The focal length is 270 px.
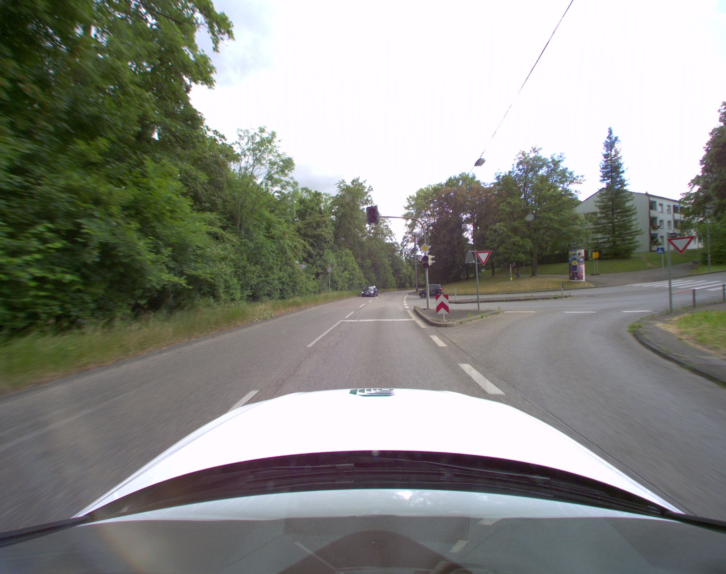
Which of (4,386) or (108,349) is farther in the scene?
(108,349)

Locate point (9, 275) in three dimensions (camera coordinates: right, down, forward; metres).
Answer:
(-6.27, -0.16, 4.75)

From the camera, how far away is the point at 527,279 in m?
35.3

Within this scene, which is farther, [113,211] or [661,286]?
[661,286]

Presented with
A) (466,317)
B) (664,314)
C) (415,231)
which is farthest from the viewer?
(415,231)

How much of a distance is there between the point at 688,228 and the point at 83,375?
68.2 m

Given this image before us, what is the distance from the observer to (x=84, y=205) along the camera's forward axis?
238 inches

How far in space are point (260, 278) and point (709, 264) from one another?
4039 centimetres

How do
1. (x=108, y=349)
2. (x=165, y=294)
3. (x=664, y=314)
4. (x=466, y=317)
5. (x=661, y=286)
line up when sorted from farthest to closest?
(x=661, y=286) → (x=664, y=314) → (x=466, y=317) → (x=165, y=294) → (x=108, y=349)

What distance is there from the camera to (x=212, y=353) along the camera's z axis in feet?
21.3

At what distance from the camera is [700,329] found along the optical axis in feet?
25.4

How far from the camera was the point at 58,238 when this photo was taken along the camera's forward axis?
5.24 m

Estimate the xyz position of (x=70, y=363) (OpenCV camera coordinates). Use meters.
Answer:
(-5.24, 1.35, 4.78)

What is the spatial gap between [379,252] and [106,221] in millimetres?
57707

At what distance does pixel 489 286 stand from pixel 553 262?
18.9m

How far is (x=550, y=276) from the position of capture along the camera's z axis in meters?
37.1

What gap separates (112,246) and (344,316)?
9.95m

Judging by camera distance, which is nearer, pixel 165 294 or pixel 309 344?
pixel 309 344

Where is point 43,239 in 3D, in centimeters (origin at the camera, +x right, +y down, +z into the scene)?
(-712, -99, 595)

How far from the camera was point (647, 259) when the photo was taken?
3546cm

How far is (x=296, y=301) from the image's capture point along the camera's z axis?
55.5 feet

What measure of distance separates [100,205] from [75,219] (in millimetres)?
545

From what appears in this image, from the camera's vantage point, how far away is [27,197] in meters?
5.25
